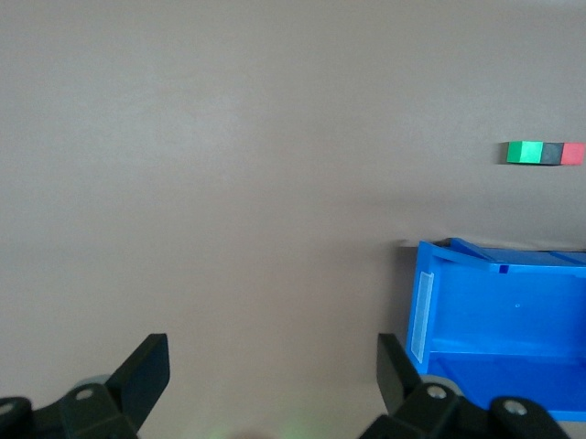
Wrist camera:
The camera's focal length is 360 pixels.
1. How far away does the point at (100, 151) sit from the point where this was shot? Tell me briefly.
About 60.3 cm.
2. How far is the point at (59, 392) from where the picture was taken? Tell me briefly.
68.9 cm.
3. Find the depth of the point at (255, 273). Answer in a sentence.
The camera is 64.2 cm from the point at (255, 273).
